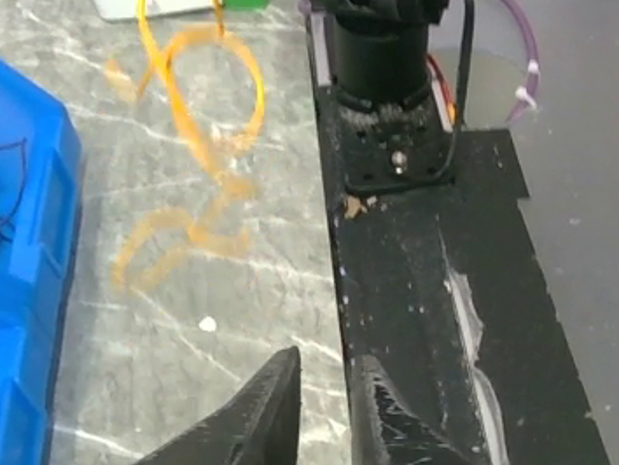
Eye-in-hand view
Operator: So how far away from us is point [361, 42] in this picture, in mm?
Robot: Close to 433 mm.
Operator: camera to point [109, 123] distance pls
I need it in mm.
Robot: 509 mm, roughly.
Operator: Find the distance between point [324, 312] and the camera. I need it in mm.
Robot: Roughly 382 mm from the viewpoint.
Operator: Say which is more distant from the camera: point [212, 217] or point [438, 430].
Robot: Point [212, 217] sits farther back.
